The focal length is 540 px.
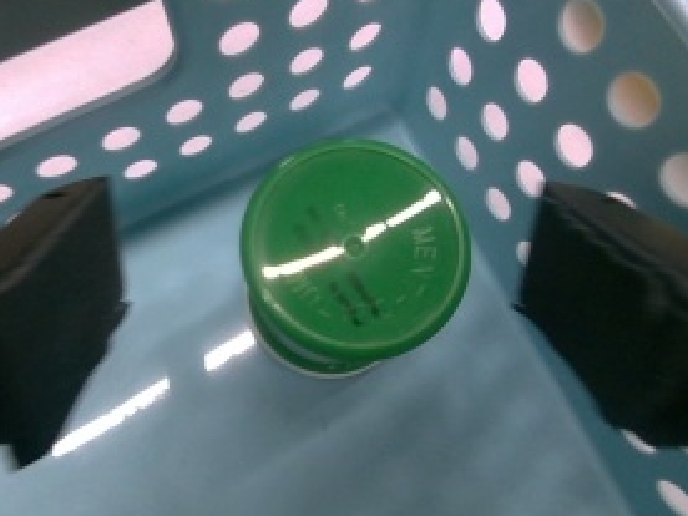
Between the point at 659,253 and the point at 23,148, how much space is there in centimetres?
10.7

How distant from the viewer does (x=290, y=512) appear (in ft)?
0.436

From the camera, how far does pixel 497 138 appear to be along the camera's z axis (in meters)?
0.124

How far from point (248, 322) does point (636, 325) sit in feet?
0.309

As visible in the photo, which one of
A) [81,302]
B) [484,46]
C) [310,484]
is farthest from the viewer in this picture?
[310,484]

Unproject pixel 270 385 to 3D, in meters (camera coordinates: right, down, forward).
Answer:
(-0.019, 0.033, 0.139)

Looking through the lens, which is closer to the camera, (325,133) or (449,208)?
(449,208)

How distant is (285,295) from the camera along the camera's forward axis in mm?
90

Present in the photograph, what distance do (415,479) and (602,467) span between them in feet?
0.158

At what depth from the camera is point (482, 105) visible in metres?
0.124

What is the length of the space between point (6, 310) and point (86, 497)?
0.085m

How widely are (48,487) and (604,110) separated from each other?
0.147m

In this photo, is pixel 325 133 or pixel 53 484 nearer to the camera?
pixel 53 484

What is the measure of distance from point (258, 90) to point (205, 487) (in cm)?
9.7

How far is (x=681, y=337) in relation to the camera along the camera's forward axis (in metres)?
0.066

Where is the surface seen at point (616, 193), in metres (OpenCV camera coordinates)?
(0.048, -0.012, 0.102)

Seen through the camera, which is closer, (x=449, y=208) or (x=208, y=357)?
(x=449, y=208)

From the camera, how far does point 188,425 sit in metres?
0.134

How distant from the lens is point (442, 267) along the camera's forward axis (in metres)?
0.094

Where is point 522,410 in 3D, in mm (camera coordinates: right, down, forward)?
(46, 40, 146)

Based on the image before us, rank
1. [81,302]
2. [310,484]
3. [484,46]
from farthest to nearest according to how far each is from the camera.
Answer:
[310,484], [484,46], [81,302]

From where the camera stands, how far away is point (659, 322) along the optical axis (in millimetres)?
68

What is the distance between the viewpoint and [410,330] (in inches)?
3.56
